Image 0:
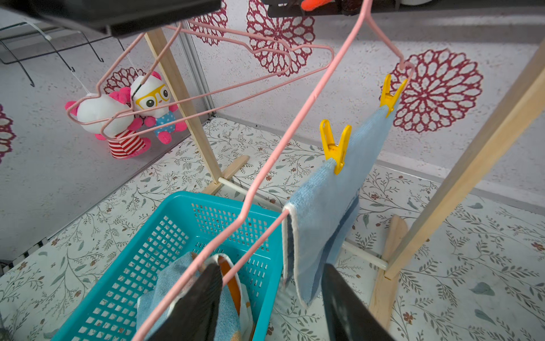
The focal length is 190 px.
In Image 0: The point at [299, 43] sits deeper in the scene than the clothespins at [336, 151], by 30.3 cm.
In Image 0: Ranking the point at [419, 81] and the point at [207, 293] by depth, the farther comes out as the point at [419, 81].
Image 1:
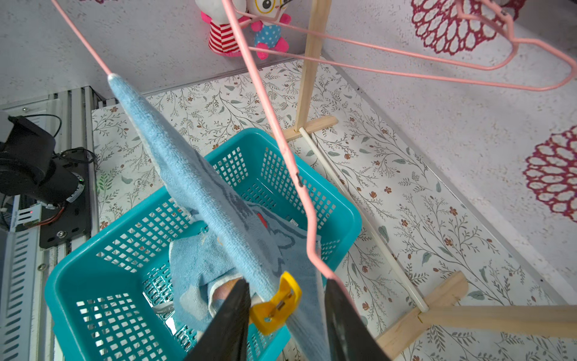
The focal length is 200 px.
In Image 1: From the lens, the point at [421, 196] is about 46.4 cm away.
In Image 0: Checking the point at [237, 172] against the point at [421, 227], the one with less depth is the point at [421, 227].
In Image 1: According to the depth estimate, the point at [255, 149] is 40.4 cm from the camera.
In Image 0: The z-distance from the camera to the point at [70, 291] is 39.1 cm.
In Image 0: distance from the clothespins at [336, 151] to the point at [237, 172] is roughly 40.6 cm
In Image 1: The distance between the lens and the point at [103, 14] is 46.8 cm.
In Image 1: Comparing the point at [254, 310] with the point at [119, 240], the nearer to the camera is the point at [254, 310].
